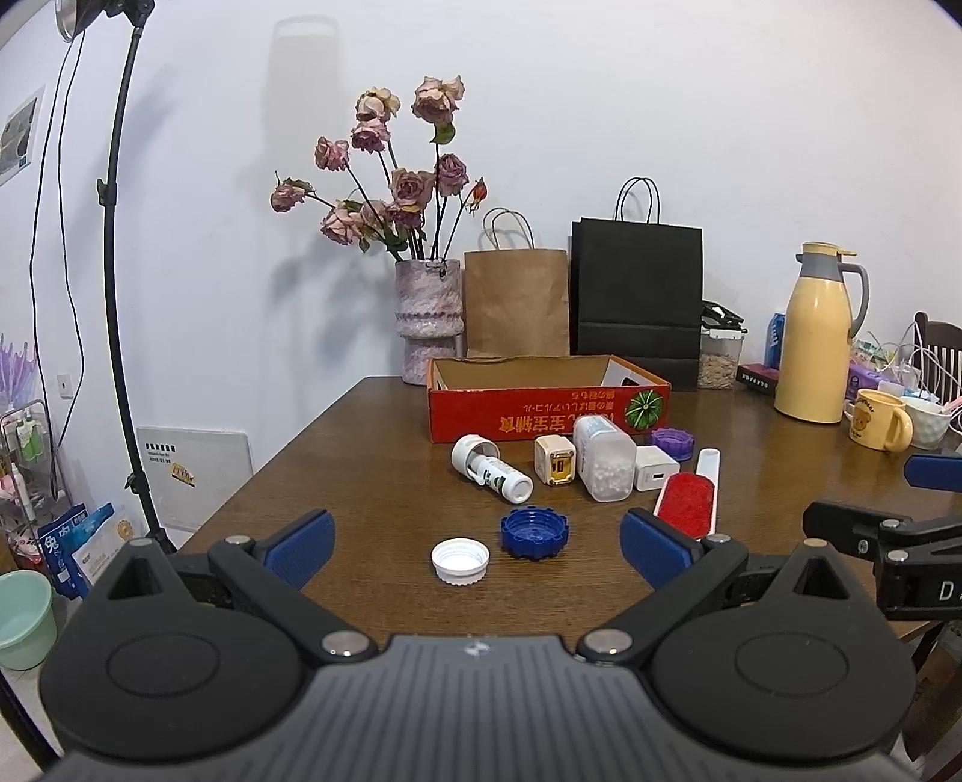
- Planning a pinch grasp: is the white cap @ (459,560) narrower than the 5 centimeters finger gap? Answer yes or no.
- yes
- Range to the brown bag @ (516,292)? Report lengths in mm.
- 855 millimeters
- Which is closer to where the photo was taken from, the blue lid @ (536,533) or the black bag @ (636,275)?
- the blue lid
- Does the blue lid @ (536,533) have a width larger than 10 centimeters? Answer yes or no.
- no
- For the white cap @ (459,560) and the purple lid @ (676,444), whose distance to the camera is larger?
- the purple lid
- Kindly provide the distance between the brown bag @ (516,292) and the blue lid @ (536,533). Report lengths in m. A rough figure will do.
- 0.60 meters
